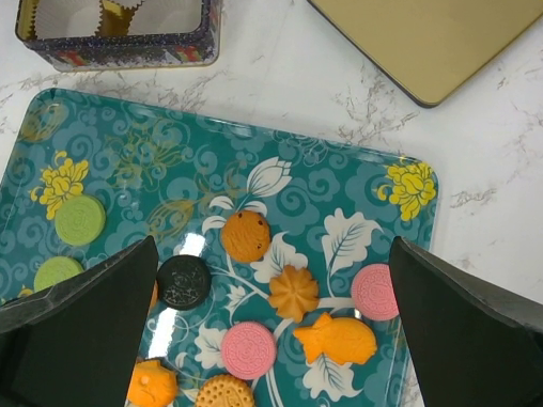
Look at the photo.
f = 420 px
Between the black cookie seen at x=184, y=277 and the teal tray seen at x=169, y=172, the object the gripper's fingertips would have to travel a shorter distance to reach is the black cookie.
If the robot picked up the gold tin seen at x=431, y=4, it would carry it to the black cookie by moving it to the left in the frame.
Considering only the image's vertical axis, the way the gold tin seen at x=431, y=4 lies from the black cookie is up.
